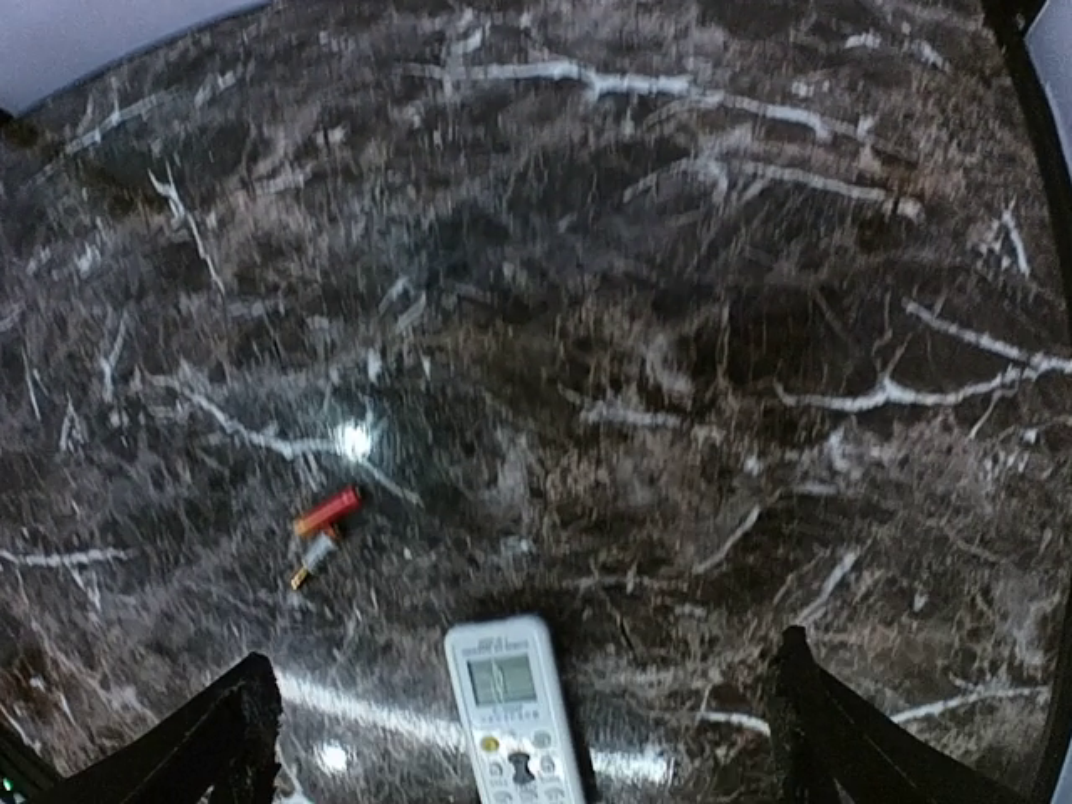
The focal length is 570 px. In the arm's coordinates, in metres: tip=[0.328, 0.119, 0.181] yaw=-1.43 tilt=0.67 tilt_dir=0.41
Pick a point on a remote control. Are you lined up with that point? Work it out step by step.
Remote control: pixel (499, 660)
Going straight down, the gripper lands at: (599, 585)
Gap right in the picture ≈ -0.042 m
Gap up in the picture ≈ -0.032 m
Picture right, in the arm's axes = (cos(yaw), sin(yaw)) = (cos(-1.43), sin(-1.43)) = (0.140, -0.990)
Picture up, in the arm's axes = (-sin(yaw), cos(yaw)) = (0.990, 0.140)
Move = gap right × picture right + gap up × picture up = -0.042 × (0.140, -0.990) + (-0.032) × (0.990, 0.140) = (-0.038, 0.037) m
Goal = tip + move = (0.328, 0.119) + (-0.038, 0.037) = (0.290, 0.156) m
Length of the move = √((-0.038)² + 0.037²) = 0.053 m
Lined up (within 0.02 m)? 0.053 ≥ 0.02, so no
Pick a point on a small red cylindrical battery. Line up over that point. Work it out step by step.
Small red cylindrical battery: pixel (344, 503)
Going straight down, the gripper lands at: (599, 585)
Gap right in the picture ≈ -0.128 m
Gap up in the picture ≈ 0.038 m
Picture right, in the arm's axes = (cos(yaw), sin(yaw)) = (cos(-1.43), sin(-1.43)) = (0.140, -0.990)
Picture up, in the arm's axes = (-sin(yaw), cos(yaw)) = (0.990, 0.140)
Move = gap right × picture right + gap up × picture up = -0.128 × (0.140, -0.990) + 0.038 × (0.990, 0.140) = (0.020, 0.132) m
Goal = tip + move = (0.328, 0.119) + (0.020, 0.132) = (0.348, 0.251) m
Length of the move = √(0.020² + 0.132²) = 0.134 m
Already lined up (within 0.02 m)? 0.134 ≥ 0.02, so no
